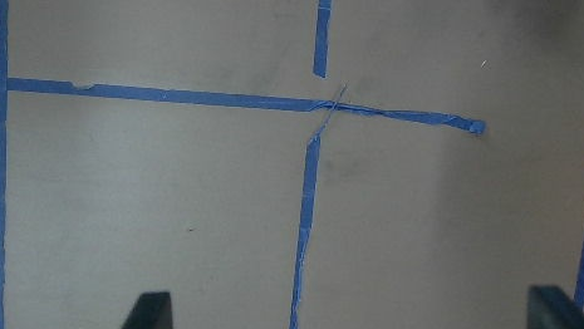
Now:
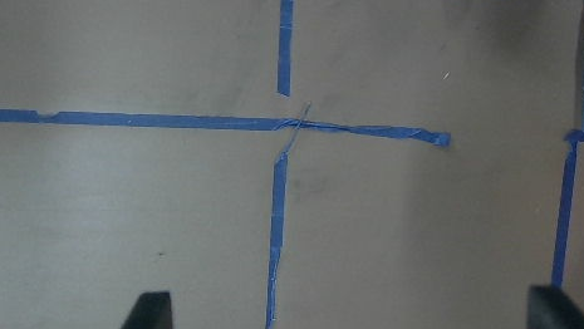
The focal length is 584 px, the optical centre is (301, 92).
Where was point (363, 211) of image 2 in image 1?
[393, 196]
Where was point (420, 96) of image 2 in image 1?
[455, 82]
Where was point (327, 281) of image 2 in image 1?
[354, 265]
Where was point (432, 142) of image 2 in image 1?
[466, 129]
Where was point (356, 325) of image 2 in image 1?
[380, 310]
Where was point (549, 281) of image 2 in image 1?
[576, 274]
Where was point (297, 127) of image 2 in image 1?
[331, 109]
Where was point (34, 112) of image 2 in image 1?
[69, 83]
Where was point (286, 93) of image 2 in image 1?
[322, 74]
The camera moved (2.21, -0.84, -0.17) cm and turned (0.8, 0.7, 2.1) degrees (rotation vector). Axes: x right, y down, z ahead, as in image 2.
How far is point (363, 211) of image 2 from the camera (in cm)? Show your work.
Same point in image 1: (393, 196)
Lens distortion: small
Corrected for the turn = (393, 196) rotated by (-0.8, -0.7, -2.1) degrees = (390, 201)
Shift in x = 390 - 363 = 27 px
Pixels from centre = 390 - 301 = 89 px
Depth = (focal length · move right - pixels from centre · move ahead) / shift = (584 · 2.21 - 89 · (-0.17)) / 27 = (1290.64 - (-15.13)) / 27 = 1305.77 / 27 = 48.4 cm
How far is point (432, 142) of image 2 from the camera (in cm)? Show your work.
Same point in image 1: (466, 129)
Lens distortion: small
Corrected for the turn = (466, 129) rotated by (-0.8, -0.7, -2.1) degrees = (460, 131)
Shift in x = 460 - 432 = 28 px
Pixels from centre = 460 - 301 = 159 px
Depth = (focal length · move right - pixels from centre · move ahead) / shift = (584 · 2.21 - 159 · (-0.17)) / 28 = (1290.64 - (-27.03)) / 28 = 1317.67 / 28 = 47.1 cm
